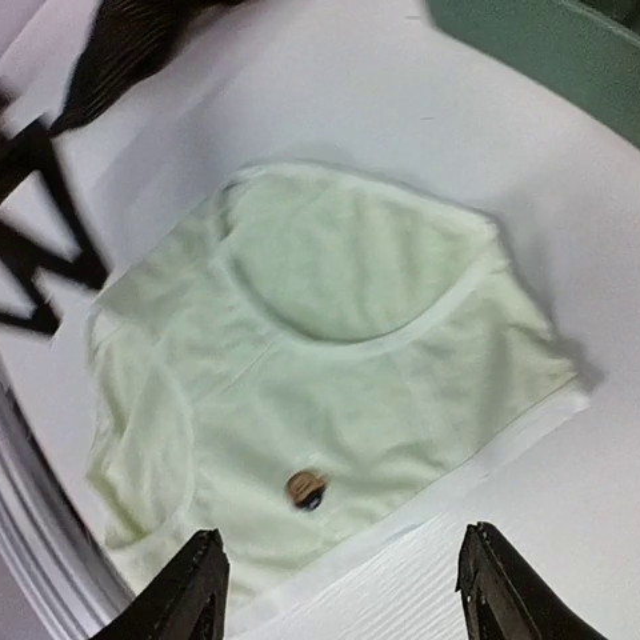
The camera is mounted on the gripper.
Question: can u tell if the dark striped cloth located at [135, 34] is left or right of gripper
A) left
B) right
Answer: A

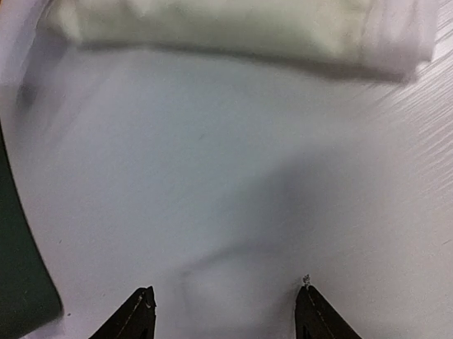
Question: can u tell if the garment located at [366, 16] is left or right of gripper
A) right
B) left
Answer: A

